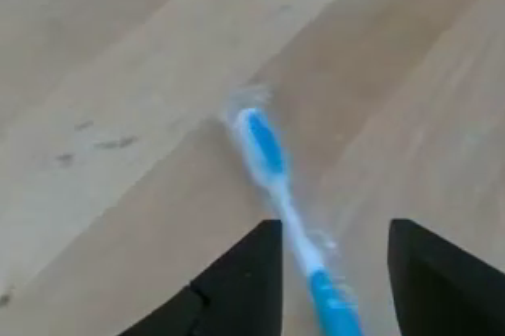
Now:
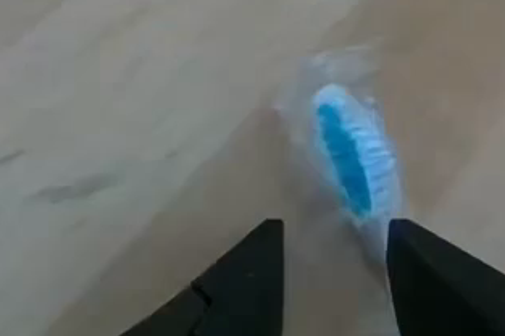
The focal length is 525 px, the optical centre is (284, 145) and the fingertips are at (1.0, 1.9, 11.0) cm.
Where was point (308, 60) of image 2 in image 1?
[239, 90]
